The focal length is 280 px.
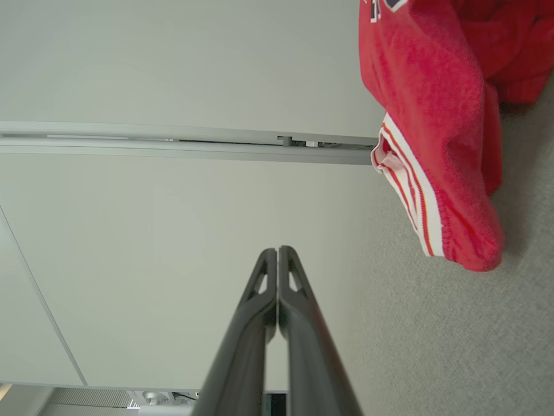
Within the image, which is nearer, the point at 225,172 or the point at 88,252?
the point at 225,172

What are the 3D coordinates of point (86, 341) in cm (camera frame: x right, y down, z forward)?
(-69.7, 48.6, 99.0)

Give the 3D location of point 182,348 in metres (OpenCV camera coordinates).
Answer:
(-0.343, 0.509, 0.993)

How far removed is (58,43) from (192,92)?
294 mm

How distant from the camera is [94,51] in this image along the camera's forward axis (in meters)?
0.618

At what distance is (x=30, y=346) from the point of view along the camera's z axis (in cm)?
99.3

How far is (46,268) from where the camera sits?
2.830ft

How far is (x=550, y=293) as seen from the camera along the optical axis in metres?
0.131

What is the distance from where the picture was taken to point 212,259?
0.835 m

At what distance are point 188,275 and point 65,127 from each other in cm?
49.6

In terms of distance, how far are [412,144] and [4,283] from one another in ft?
4.004

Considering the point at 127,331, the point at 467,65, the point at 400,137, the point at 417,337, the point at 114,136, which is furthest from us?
the point at 127,331

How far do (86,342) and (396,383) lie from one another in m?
1.140

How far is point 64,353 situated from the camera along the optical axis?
100.3 centimetres

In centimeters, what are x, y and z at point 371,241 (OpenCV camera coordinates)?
(12.5, 4.4, 37.4)

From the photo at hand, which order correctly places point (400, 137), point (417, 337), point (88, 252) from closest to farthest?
1. point (400, 137)
2. point (417, 337)
3. point (88, 252)

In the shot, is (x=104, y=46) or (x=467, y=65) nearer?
(x=467, y=65)

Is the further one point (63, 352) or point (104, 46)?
point (63, 352)

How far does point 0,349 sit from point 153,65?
1215 mm

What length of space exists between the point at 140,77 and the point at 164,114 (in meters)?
0.086

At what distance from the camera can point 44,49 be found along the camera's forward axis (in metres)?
0.616

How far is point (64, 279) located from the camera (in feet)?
2.877

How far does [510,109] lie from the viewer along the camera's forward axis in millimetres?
167
